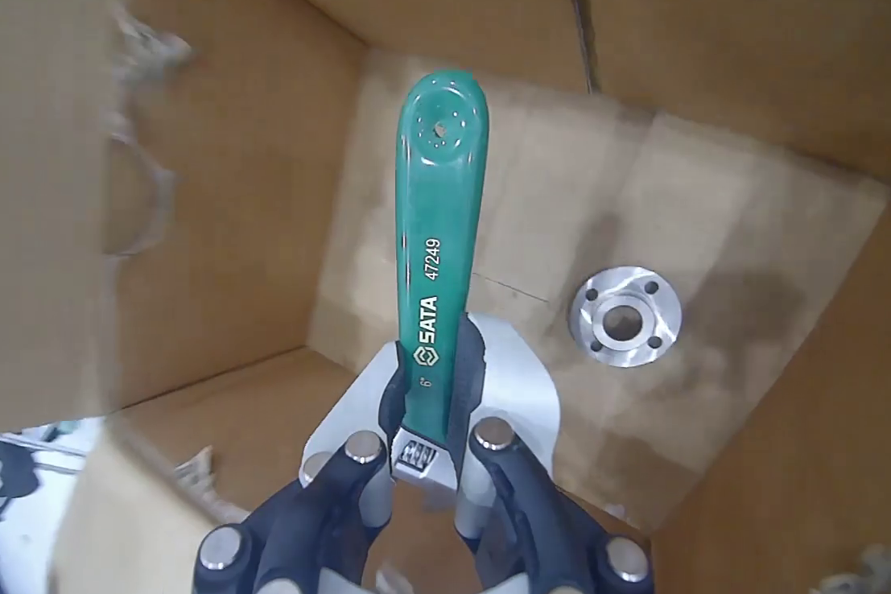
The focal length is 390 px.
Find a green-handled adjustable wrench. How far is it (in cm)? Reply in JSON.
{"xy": [440, 204], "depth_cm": 10.2}
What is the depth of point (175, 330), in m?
0.216
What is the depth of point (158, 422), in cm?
20.7
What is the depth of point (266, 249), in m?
0.247
